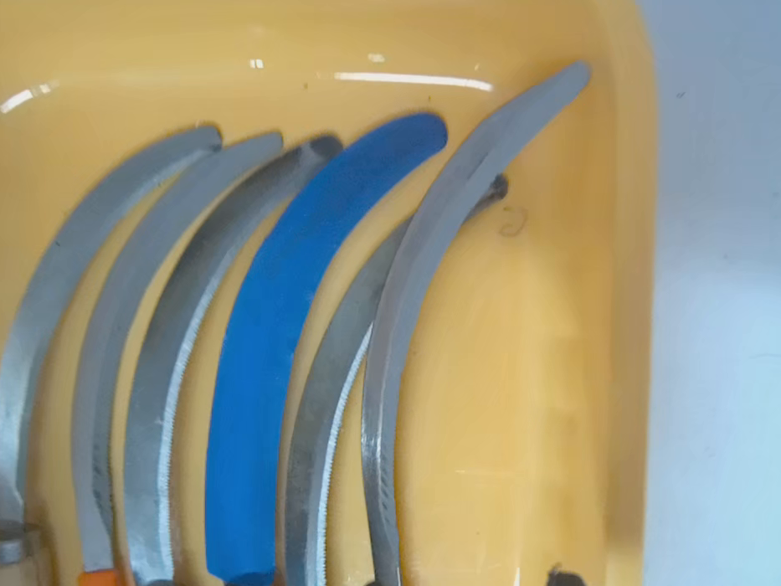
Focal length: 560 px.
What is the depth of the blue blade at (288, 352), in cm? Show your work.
Actual span ≈ 14.2 cm
Edges: (206, 560), (378, 127)
Span in pixels = √((378 − 206)² + (560 − 127)²) = 466 px
Depth = focal length × actual span ÷ span in pixels = 560 × 14.2 ÷ 466 = 17.1 cm
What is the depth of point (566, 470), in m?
0.18
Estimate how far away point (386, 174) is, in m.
0.17
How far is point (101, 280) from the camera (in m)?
0.19
